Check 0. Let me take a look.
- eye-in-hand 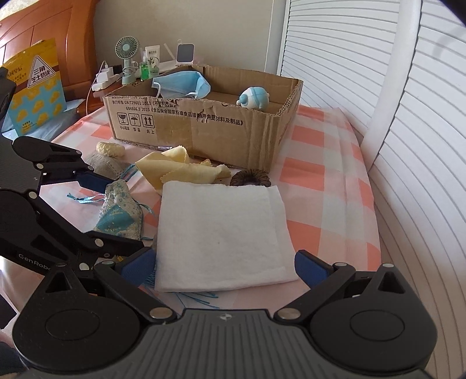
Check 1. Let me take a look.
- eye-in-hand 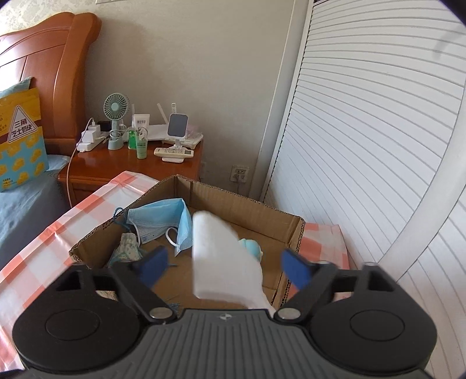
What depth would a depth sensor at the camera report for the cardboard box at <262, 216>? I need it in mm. 379 millimeters
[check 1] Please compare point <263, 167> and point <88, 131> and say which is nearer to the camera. point <88, 131>
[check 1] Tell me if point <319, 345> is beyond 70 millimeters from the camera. no
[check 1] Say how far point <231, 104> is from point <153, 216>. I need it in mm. 723 millimeters
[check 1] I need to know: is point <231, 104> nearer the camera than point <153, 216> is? no
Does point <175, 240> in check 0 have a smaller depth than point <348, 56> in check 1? yes
